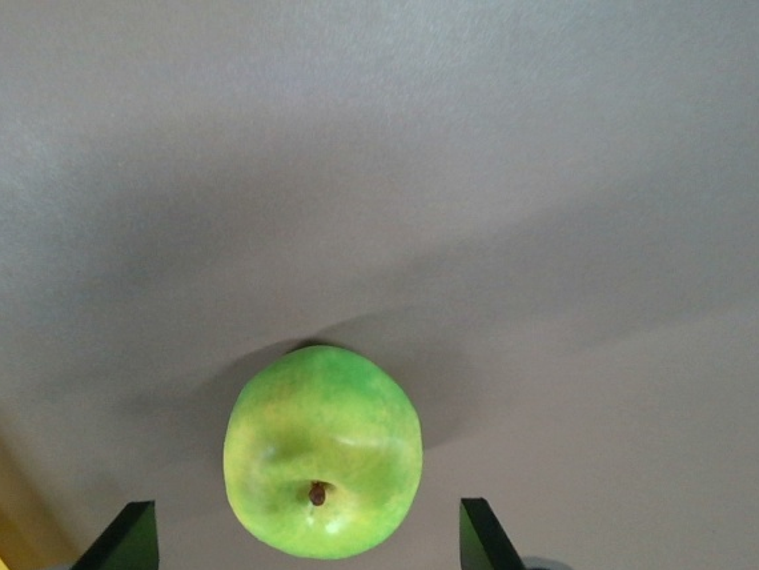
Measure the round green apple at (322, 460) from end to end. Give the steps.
Real span ≈ 8.3 cm
Edges: (322, 345), (322, 558)
Span in the image = 558 - 345 = 213 px
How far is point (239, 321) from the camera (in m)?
0.231
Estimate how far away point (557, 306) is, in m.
0.235
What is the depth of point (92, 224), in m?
0.211
